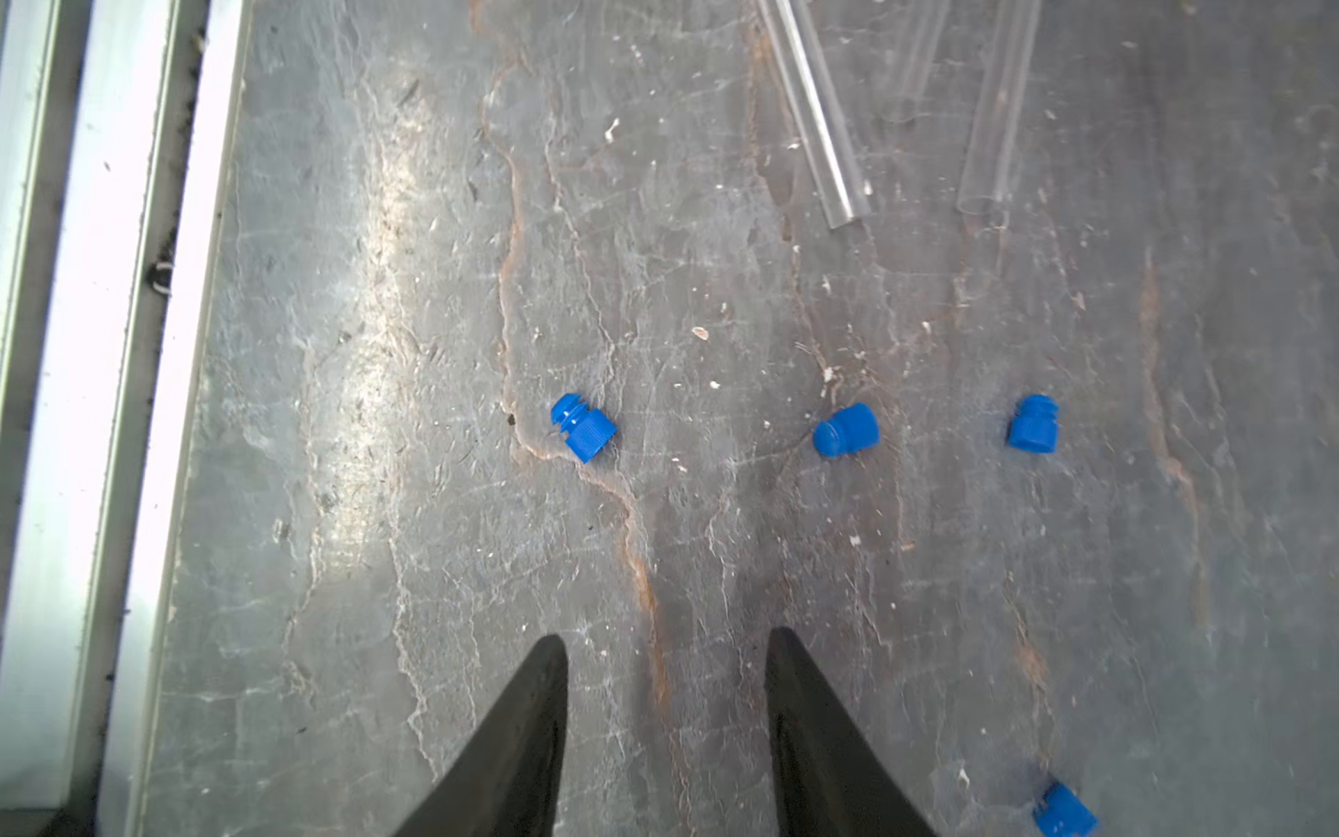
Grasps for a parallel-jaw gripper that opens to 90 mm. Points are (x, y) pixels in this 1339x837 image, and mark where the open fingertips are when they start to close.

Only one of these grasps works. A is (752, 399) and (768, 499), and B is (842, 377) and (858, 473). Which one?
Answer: B

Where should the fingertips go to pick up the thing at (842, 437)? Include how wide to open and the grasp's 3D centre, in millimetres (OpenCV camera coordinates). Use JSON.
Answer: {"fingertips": [[822, 382], [848, 478]], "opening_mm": 37, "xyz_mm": [69, 9, 183]}

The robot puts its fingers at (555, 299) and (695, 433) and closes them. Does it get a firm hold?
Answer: No

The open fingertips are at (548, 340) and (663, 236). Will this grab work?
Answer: No

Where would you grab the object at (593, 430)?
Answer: [[540, 463], [618, 384]]

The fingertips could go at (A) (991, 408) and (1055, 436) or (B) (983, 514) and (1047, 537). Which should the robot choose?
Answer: A

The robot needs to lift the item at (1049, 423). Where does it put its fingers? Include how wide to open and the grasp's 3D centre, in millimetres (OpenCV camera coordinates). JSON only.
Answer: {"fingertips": [[1003, 473], [1043, 372]], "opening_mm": 44, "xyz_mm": [156, 7, 200]}

